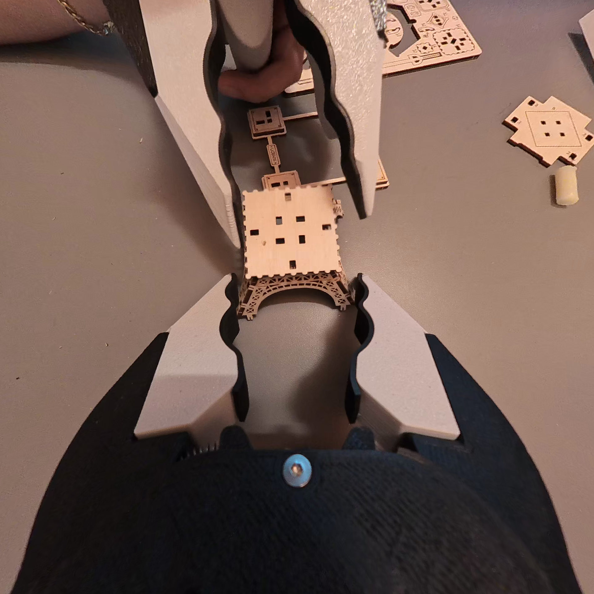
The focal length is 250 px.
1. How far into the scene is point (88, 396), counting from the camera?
13.5 cm or so.
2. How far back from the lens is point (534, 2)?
22.1 cm from the camera.
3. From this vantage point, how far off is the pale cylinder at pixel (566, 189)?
The depth is 16.2 cm.
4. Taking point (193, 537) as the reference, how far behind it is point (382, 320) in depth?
Around 5.4 cm deeper.
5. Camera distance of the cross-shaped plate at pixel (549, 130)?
Looks like 18.0 cm.
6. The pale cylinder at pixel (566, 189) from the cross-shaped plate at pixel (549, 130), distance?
About 5.4 cm, straight-line.
